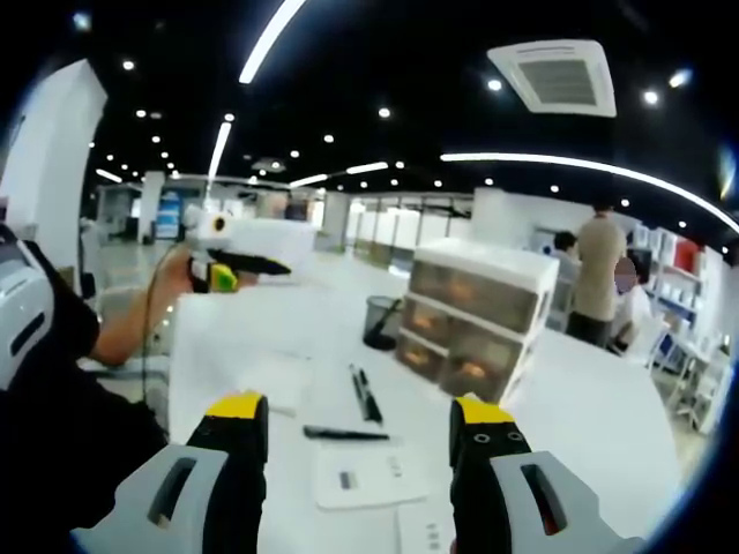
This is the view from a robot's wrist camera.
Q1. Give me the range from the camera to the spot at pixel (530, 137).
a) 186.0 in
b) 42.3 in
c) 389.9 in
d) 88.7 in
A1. d)

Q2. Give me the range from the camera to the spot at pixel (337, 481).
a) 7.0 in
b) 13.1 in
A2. a)

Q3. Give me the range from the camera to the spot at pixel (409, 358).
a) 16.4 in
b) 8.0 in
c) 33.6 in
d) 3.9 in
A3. a)

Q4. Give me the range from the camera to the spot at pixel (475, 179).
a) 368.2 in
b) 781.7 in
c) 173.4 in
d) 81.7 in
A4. c)

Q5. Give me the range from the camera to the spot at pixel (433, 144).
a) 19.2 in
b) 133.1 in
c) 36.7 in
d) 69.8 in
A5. b)

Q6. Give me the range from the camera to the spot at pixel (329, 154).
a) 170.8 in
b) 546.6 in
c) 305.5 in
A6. a)

